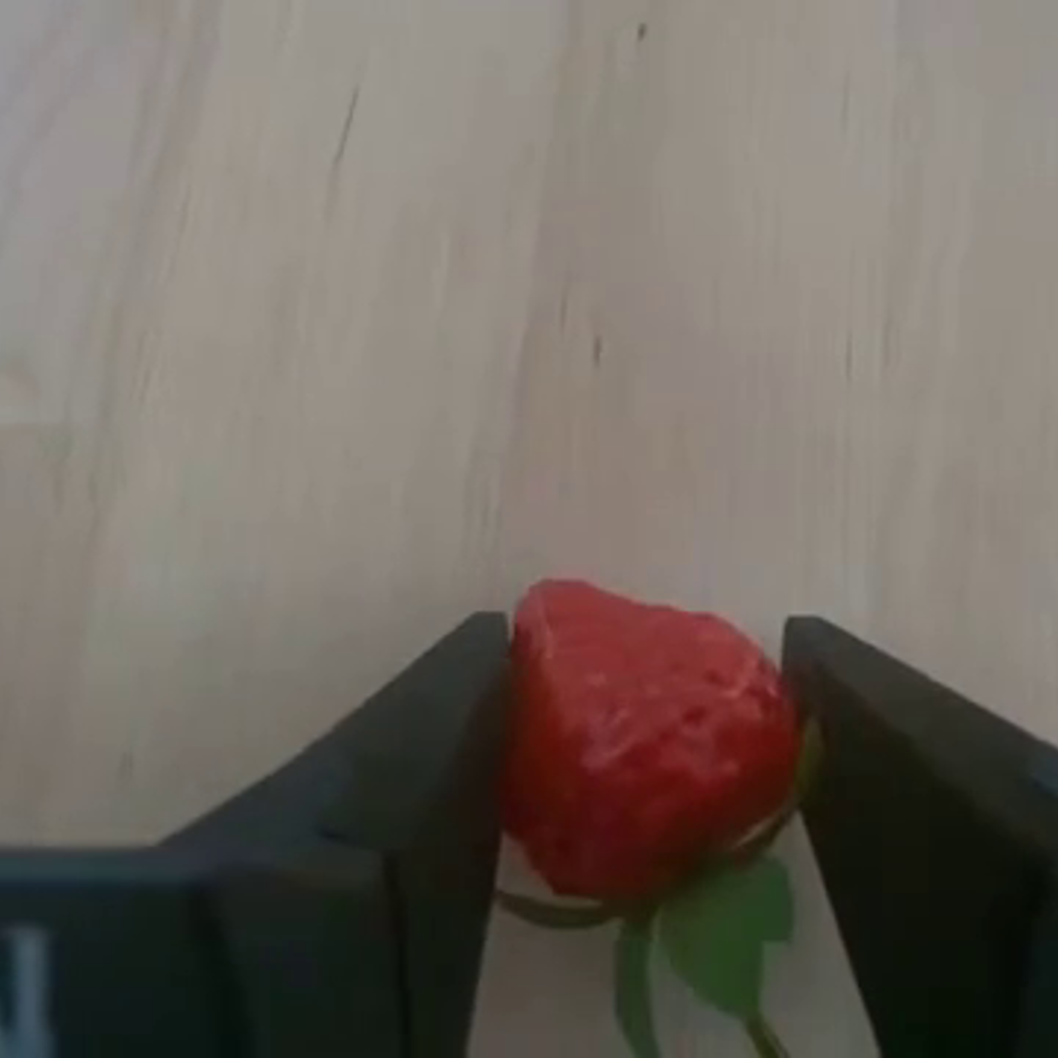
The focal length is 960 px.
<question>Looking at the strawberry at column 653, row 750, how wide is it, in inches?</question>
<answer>1.1 inches</answer>
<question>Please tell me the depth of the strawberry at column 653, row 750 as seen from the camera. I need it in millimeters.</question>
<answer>92 millimeters</answer>
